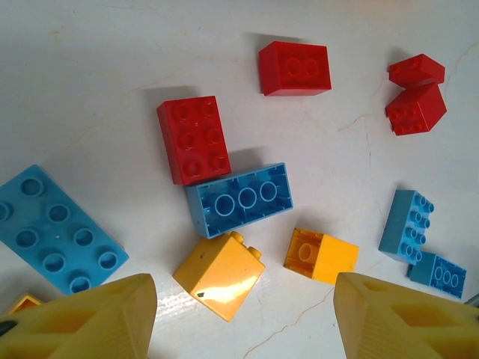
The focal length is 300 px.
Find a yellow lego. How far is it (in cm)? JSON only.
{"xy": [221, 273], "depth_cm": 16.3}
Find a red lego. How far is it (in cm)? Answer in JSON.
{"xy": [195, 137], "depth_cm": 16.6}
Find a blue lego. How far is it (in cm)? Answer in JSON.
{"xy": [239, 197], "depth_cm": 17.9}
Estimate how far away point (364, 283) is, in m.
0.080
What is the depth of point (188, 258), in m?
0.182
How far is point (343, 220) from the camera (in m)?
0.252
